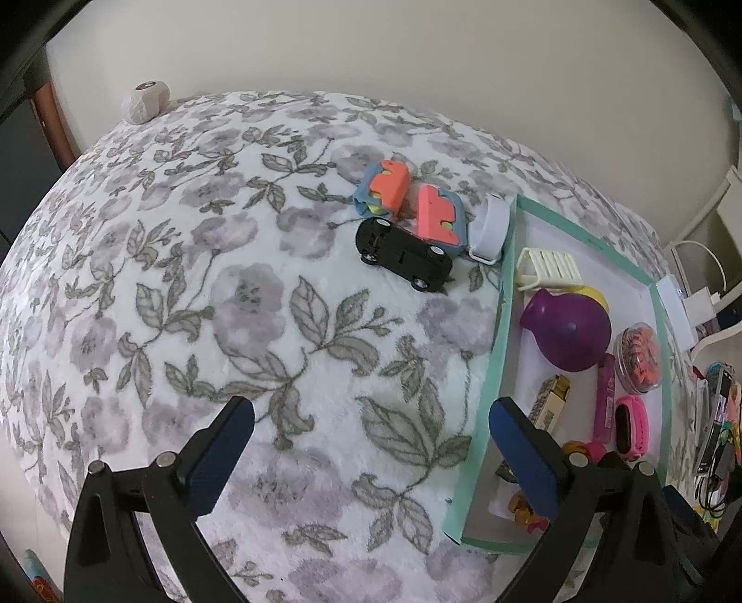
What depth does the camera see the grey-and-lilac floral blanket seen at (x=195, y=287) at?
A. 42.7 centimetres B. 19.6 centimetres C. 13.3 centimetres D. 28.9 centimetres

B.

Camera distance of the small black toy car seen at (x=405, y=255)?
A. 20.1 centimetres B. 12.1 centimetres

A.

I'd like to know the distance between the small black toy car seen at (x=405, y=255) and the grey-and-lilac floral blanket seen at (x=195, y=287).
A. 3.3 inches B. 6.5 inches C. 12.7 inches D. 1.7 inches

B.

